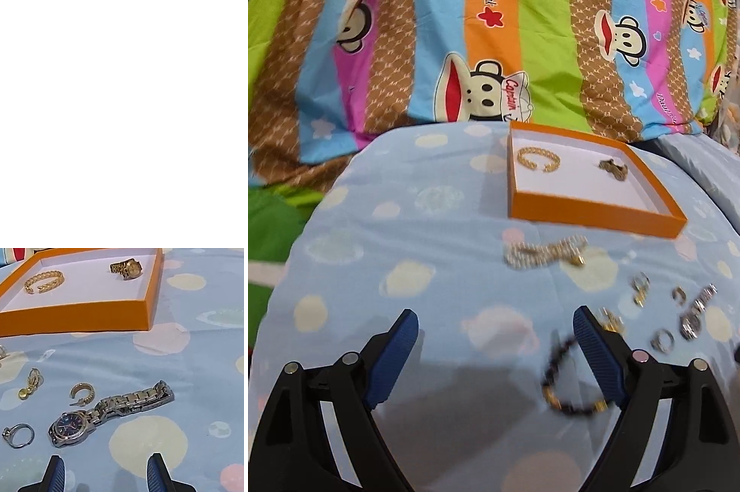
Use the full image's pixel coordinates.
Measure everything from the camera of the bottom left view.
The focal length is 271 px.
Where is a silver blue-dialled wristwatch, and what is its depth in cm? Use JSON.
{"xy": [99, 416], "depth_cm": 17.8}
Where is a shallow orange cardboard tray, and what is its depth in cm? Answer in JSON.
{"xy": [60, 319], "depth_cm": 24.6}
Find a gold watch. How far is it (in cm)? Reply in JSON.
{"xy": [126, 268], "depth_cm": 30.9}
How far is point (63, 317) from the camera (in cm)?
24.5
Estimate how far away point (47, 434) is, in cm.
18.5
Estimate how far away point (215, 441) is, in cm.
15.2
